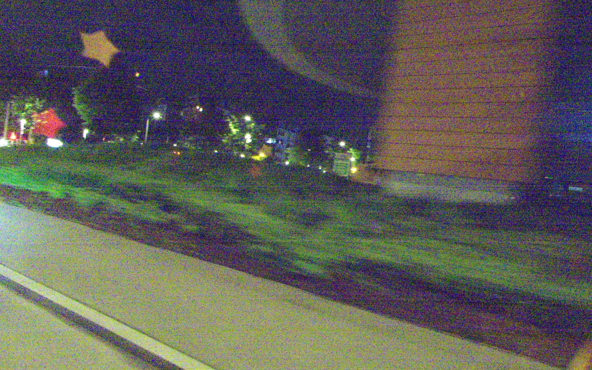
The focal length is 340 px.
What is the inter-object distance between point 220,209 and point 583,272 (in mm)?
5734

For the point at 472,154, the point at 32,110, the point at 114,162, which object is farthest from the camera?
the point at 32,110

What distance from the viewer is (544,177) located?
1204 inches

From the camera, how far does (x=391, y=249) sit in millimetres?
5411

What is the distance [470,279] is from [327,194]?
4.11 metres

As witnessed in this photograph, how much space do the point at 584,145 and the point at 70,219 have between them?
3711 centimetres

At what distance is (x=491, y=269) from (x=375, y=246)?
162 centimetres

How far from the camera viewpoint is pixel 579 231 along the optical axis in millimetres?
5687

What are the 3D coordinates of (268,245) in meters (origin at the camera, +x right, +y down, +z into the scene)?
(-0.47, 1.01, 5.91)

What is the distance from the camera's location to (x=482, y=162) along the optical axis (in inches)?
275

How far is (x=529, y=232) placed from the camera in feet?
17.8

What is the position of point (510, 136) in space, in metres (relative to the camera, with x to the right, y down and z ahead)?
(4.26, -0.93, 6.77)

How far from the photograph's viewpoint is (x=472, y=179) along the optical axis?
7.26 meters

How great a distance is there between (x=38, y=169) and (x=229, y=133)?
4563cm

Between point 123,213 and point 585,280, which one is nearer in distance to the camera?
point 585,280

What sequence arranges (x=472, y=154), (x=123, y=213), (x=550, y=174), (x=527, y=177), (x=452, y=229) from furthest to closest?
(x=550, y=174), (x=123, y=213), (x=472, y=154), (x=527, y=177), (x=452, y=229)

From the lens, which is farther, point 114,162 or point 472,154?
point 114,162

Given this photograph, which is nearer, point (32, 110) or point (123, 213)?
point (123, 213)

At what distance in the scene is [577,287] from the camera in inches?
156

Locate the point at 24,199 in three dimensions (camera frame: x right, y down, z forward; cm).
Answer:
(-780, 40, 1011)

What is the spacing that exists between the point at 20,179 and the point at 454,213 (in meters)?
13.1

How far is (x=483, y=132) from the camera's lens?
7001mm

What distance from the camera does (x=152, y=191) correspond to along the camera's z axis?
8.78 m
